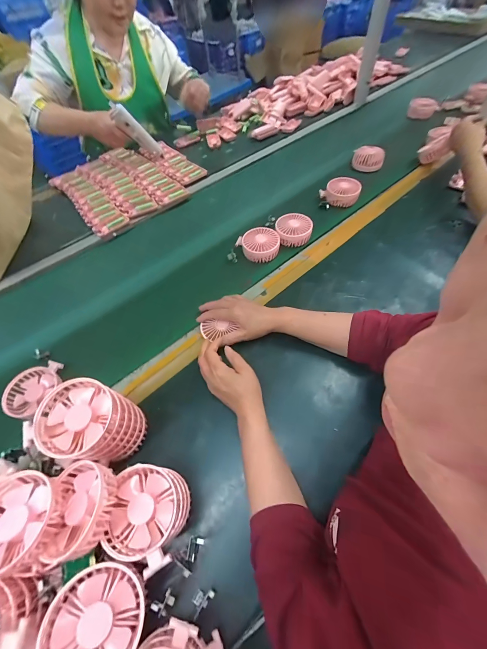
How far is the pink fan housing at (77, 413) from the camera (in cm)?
34.0
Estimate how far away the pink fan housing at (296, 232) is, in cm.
67.3
